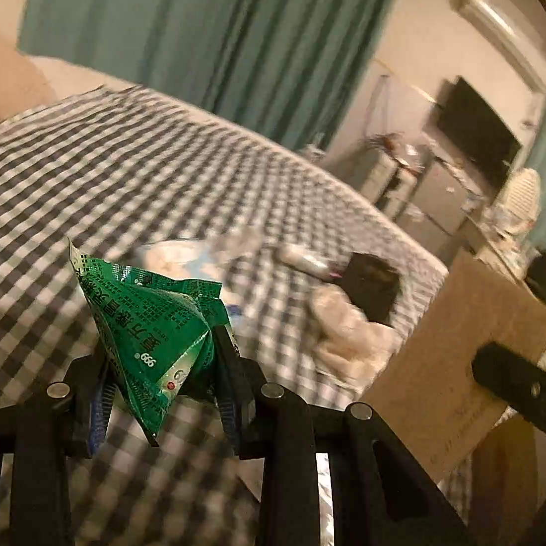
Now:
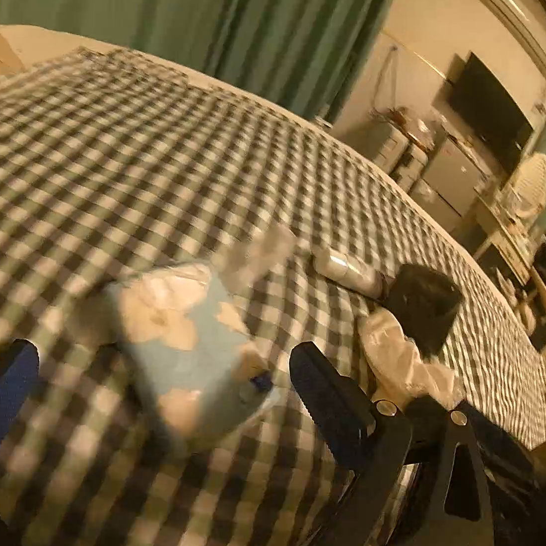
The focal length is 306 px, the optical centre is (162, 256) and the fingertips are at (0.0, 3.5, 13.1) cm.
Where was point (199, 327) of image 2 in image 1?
[191, 275]
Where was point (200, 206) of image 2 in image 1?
[193, 212]
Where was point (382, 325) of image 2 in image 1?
[328, 293]
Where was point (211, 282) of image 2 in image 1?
[202, 253]
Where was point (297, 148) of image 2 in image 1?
[273, 172]
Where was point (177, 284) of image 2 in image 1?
[180, 249]
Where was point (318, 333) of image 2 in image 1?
[278, 297]
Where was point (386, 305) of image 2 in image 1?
[337, 283]
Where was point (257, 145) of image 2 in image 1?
[240, 170]
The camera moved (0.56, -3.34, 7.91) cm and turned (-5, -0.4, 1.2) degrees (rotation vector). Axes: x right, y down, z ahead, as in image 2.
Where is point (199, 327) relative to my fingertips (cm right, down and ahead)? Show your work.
In image 1: (191, 275)
Lens distortion: small
Without the rotation = (191, 275) rotated by (5, 0.4, -1.2) degrees = (193, 248)
Disparity in y = 248 - 327 = -79 px
Pixels from centre = 248 - 256 = -8 px
Depth = (focal length * move down - pixels from centre * move ahead) / disparity = (306 * (-3.34) - (-8) * 7.91) / (-79) = (-1022.04 - (-63.28)) / (-79) = -958.76 / (-79) = 12.1 cm
Right of the camera = (x - centre x) * depth / focal length = (199 - 162) * 12.1 / 306 = 1.5 cm
Down from the camera = (y - centre y) * depth / focal length = (327 - 256) * 12.1 / 306 = 2.8 cm
Offset = (right, down, depth) - fingertips = (1.5, 2.8, 12.1) - (0.0, 3.5, 13.1) = (1.5, -0.7, -1.0) cm
Between the fingers? yes
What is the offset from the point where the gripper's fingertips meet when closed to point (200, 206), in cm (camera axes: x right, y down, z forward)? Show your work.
In image 1: (193, 212)
Lens distortion: small
Without the rotation = (193, 212) rotated by (5, 0.4, -1.2) degrees = (194, 184)
Disparity in y = 184 - 206 = -22 px
Pixels from centre = 184 - 256 = -72 px
Depth = (focal length * move down - pixels from centre * move ahead) / disparity = (306 * (-3.34) - (-72) * 7.91) / (-22) = (-1022.04 - (-569.52)) / (-22) = -452.52 / (-22) = 20.6 cm
Right of the camera = (x - centre x) * depth / focal length = (200 - 162) * 20.6 / 306 = 2.6 cm
Down from the camera = (y - centre y) * depth / focal length = (206 - 256) * 20.6 / 306 = -3.4 cm
Offset = (right, down, depth) - fingertips = (2.6, -3.4, 20.6) - (0.0, 3.5, 13.1) = (2.6, -6.9, 7.5) cm
Between the fingers? no
